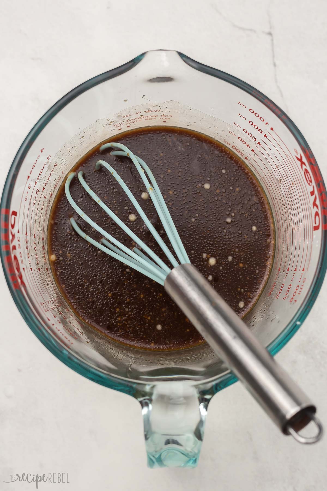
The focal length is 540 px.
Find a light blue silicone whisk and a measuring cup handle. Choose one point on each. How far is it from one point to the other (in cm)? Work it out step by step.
Light blue silicone whisk: pixel (199, 302), depth ≈ 26.8 cm
Measuring cup handle: pixel (173, 424), depth ≈ 28.1 cm
Difference in the image plane ≈ 6.6 cm
Depth difference = 28.1 − 26.8 = 1.3 cm
Straight-line distance = √(difference in the image plane² + depth difference²) = √(6.6² + 1.3²) = 6.7 cm
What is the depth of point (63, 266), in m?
0.348
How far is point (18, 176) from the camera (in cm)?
30.5
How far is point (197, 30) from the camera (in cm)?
39.7
